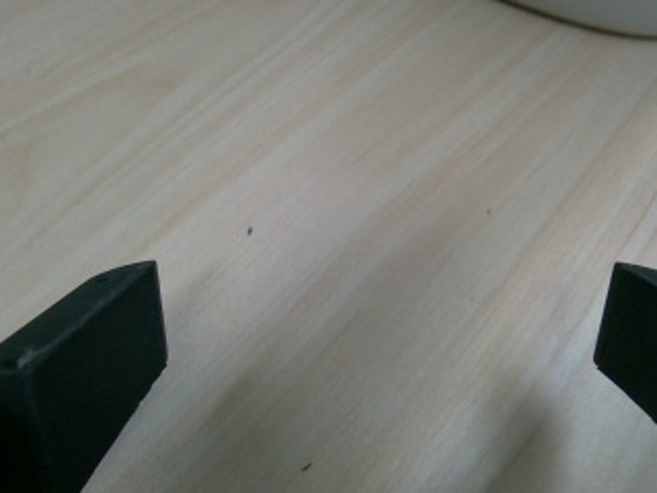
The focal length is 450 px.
What's the depth to the surface at x=426, y=132, in centimeters? Leave out the unit.
15.4
Of the surface at x=350, y=216 and the surface at x=224, y=74, which has the smaller depth?
surface at x=350, y=216
Not the pixel distance, the real one: how far is the surface at x=142, y=239 from the surface at x=350, y=216, in centimeters? Leave out the unit.
6.5
